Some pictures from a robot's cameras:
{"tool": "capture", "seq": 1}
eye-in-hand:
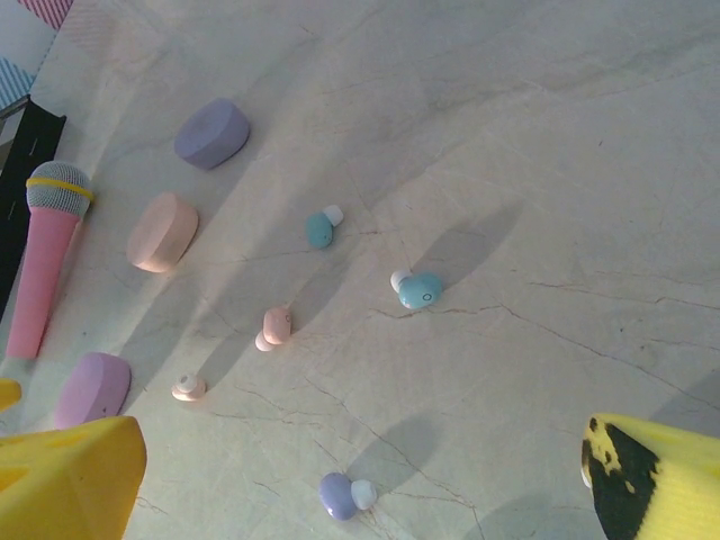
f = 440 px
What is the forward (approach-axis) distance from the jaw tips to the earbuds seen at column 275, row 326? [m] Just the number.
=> 0.142
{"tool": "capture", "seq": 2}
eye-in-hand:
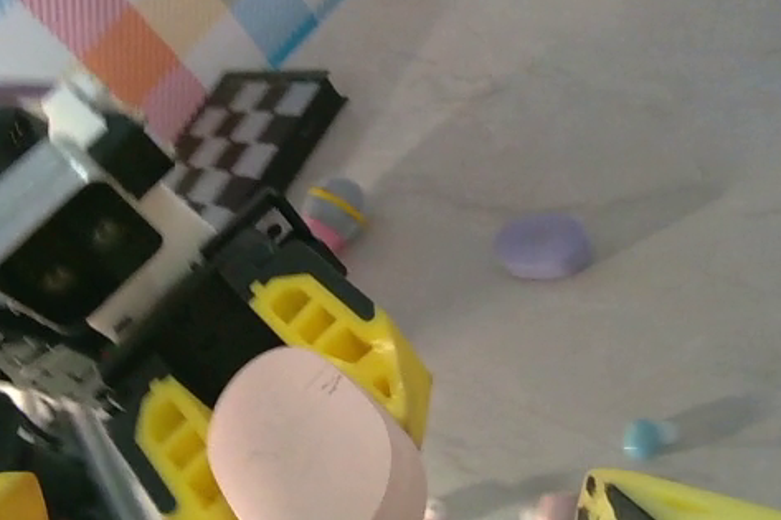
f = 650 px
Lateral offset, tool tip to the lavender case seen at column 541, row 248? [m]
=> 0.155 right
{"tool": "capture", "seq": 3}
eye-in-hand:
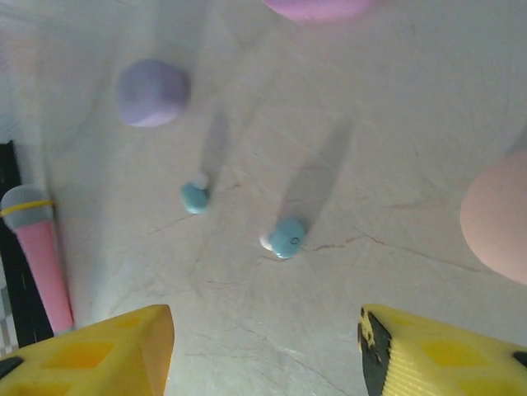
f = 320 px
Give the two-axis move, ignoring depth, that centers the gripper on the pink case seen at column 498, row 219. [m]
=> 0.072 right, then 0.024 up
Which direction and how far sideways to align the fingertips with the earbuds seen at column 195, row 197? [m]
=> 0.043 left
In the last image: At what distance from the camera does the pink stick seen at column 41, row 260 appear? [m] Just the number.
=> 0.383
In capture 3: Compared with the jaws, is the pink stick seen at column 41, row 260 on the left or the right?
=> left
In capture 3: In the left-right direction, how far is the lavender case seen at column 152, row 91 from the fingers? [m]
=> 0.070 left
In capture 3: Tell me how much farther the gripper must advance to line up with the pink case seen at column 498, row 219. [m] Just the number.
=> 0.018
